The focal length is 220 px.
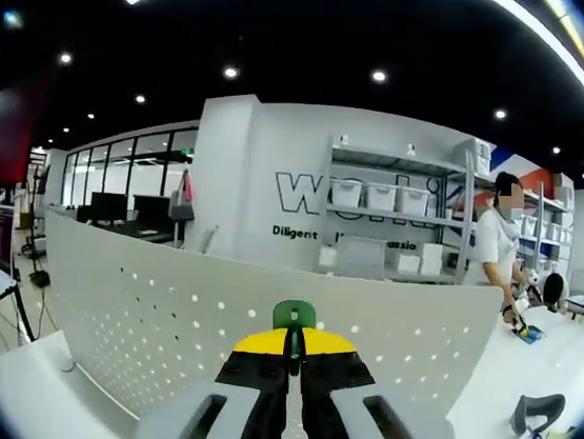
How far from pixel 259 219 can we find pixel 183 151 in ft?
6.40

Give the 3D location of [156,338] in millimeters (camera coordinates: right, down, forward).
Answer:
(-143, 123, 176)

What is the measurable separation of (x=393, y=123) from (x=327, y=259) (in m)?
1.89

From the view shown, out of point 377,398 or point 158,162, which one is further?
point 158,162

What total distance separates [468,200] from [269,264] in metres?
2.35

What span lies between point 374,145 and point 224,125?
182.4 cm

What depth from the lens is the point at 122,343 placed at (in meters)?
0.19

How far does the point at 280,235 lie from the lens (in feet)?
8.63

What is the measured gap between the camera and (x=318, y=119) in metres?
2.56

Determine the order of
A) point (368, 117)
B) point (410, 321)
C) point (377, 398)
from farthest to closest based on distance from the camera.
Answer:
point (368, 117)
point (410, 321)
point (377, 398)

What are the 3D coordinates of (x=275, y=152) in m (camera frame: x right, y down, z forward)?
(-0.207, -0.826, 2.636)

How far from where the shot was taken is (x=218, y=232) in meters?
2.46

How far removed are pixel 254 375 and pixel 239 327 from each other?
0.11m

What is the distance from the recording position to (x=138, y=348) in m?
0.18

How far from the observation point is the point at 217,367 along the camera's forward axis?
0.16m

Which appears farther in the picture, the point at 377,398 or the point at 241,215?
the point at 241,215

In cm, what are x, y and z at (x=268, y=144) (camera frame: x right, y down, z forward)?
(-28.8, -92.9, 264.6)

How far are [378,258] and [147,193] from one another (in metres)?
3.88

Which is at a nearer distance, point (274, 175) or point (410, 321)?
point (410, 321)

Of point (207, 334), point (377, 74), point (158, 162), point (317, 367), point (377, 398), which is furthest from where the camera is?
point (158, 162)

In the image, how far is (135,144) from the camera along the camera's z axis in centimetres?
352.3

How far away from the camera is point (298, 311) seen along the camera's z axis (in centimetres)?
12.2

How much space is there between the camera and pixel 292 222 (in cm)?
261.2
